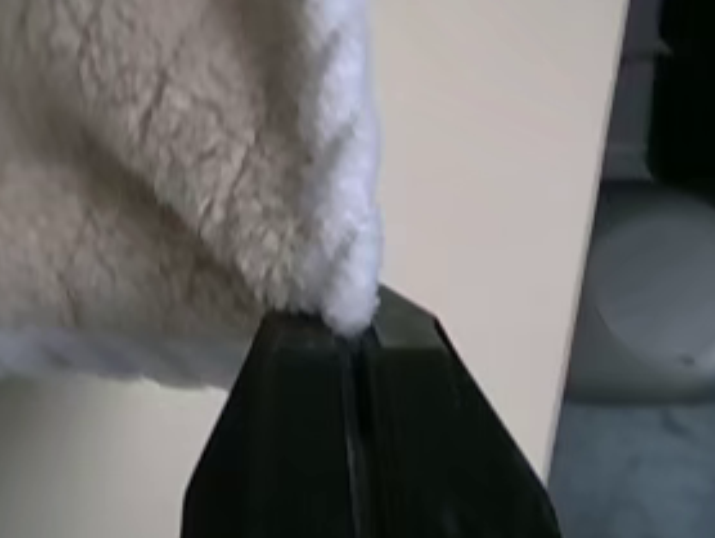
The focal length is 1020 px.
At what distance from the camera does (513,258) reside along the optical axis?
8.54 inches

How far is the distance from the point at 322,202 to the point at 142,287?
34 mm

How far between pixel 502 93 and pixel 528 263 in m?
0.036

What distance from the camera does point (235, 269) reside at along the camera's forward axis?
14.7 centimetres

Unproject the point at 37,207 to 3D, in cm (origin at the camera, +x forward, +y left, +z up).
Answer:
(15.5, 5.0, 1.0)

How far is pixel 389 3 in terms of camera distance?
0.200 m

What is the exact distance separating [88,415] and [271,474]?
0.245ft

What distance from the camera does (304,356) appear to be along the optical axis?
0.412 feet

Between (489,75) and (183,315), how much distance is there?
92mm

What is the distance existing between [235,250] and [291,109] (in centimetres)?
2.2

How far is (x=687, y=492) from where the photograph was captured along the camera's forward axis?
1.266 meters

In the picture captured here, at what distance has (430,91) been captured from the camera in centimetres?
20.6

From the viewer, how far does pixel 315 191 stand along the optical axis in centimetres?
14.2

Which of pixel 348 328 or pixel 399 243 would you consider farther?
pixel 399 243

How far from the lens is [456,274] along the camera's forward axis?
0.688 ft

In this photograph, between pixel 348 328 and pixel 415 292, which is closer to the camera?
pixel 348 328

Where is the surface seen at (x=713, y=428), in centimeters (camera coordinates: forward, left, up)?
(128.5, -42.5, -19.1)

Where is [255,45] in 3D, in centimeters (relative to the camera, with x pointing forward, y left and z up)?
(15.0, 1.5, 3.4)

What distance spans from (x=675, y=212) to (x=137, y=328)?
0.975 feet

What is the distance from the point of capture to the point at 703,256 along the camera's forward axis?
0.402 meters
